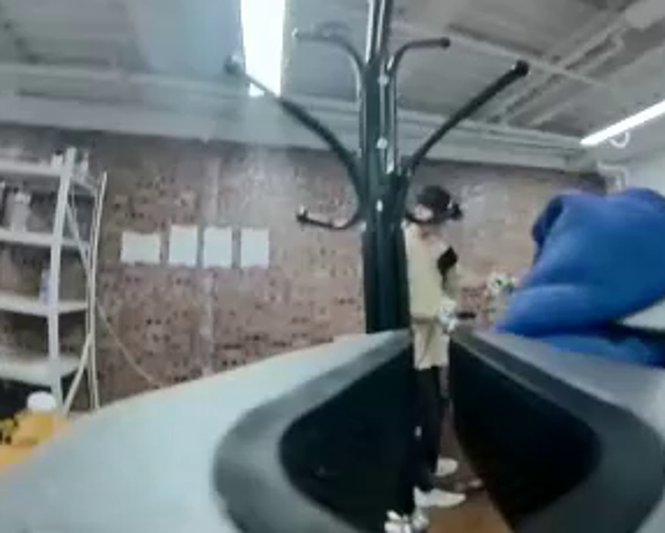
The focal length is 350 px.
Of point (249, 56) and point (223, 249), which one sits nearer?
point (249, 56)

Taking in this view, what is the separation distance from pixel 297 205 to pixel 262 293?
0.698m

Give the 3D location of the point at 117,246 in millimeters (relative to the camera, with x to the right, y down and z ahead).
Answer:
(-1535, -71, 2439)

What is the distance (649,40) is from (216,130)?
10.510 feet

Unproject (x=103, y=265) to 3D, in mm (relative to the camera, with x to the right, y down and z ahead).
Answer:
(-1623, 65, 2419)

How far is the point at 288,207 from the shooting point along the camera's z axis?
2.679 m

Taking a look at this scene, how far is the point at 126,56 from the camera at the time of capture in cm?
228.7

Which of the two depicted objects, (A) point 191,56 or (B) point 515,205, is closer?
(A) point 191,56

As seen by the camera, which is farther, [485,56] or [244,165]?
[244,165]

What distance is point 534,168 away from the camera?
3.179m

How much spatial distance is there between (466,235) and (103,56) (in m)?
3.401

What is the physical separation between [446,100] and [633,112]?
6.733 ft

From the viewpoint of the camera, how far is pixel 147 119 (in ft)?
8.007

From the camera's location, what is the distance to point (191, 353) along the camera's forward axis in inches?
99.09

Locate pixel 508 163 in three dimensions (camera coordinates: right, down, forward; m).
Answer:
(1.759, -0.982, 3.095)

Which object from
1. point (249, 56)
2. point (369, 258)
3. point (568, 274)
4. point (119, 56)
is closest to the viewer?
point (568, 274)

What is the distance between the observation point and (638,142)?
2520 mm

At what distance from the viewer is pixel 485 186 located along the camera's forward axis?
303.7cm

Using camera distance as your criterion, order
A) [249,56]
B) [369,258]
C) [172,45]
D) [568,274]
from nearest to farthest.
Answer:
[568,274] < [369,258] < [249,56] < [172,45]

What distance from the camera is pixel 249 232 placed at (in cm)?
261.3

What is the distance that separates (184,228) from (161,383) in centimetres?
108.5

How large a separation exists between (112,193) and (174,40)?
117.6 centimetres

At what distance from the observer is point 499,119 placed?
102.71 inches
